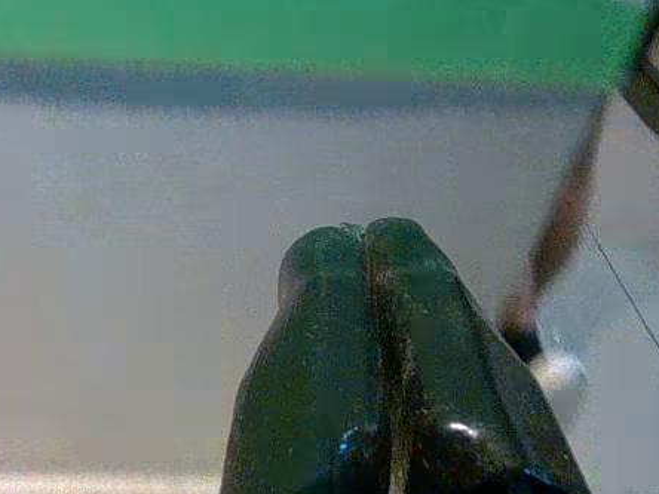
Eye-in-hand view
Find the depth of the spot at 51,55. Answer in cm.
About 33.7 centimeters.
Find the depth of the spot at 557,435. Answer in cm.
About 6.4 centimeters.
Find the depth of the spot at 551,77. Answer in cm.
About 36.4 centimeters.
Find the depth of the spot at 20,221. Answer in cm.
About 41.8 centimeters.
